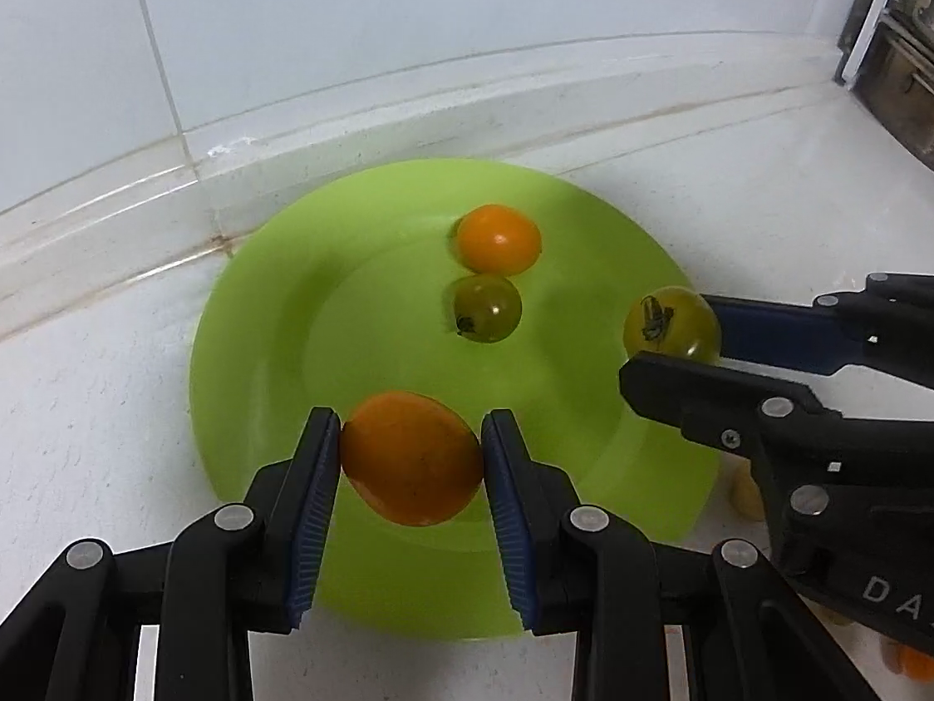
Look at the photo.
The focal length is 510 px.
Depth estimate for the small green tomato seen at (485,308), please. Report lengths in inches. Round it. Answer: 8
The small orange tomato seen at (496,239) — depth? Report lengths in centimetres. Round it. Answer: 21
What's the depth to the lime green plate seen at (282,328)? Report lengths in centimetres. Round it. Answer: 21
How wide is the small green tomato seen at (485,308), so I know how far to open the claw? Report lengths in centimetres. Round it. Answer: 3
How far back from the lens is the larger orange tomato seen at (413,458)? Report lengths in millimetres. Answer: 109
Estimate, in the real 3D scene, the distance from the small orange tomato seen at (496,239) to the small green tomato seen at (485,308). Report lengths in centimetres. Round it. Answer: 3
